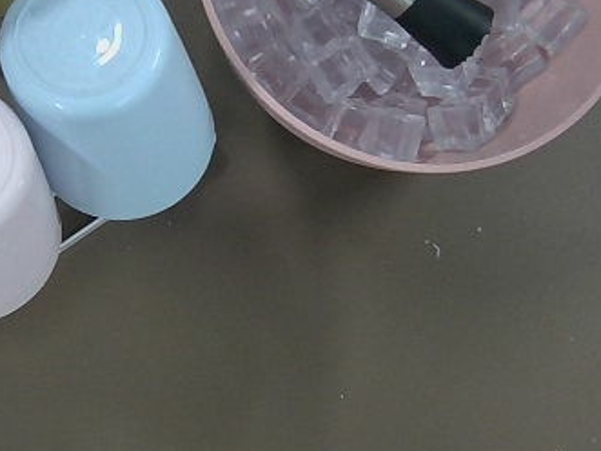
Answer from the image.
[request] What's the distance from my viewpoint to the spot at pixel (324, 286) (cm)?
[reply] Approximately 43.7 cm
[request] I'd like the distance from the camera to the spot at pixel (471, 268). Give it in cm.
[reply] Approximately 45.2 cm
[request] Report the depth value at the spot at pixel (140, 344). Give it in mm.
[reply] Approximately 418 mm
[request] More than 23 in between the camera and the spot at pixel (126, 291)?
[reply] No
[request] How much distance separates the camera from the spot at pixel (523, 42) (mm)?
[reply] Approximately 421 mm
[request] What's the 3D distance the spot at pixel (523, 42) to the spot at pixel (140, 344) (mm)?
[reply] Approximately 240 mm
